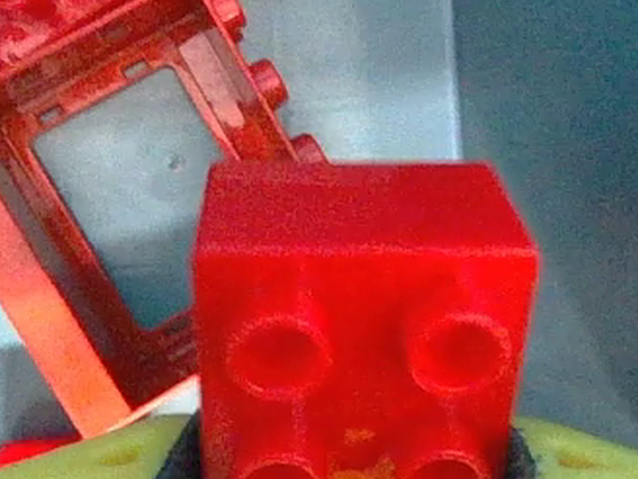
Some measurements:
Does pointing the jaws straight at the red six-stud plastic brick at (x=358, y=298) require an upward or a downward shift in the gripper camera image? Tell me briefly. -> Up, in the camera frame.
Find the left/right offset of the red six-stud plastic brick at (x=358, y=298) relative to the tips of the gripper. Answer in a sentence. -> My estimate is 0.1 centimetres right.
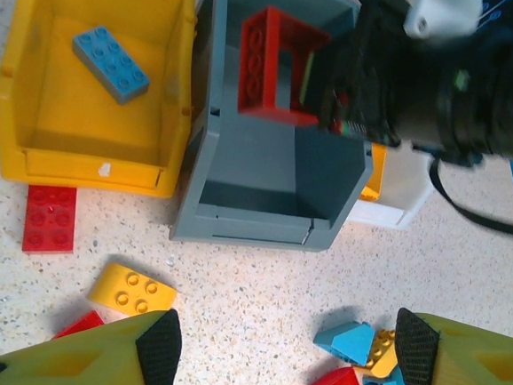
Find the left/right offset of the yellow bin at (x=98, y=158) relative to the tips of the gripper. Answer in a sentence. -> My estimate is 14.6 centimetres left.
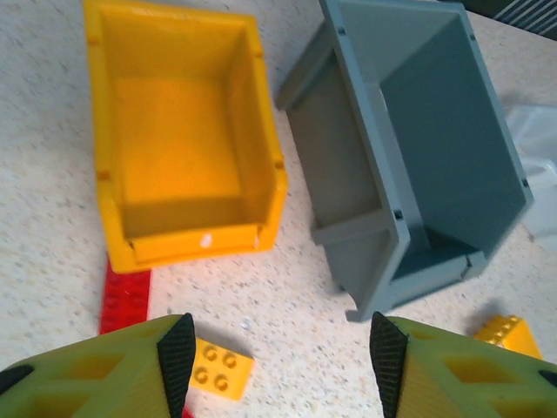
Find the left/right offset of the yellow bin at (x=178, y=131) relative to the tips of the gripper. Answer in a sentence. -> My estimate is 9.3 centimetres left.
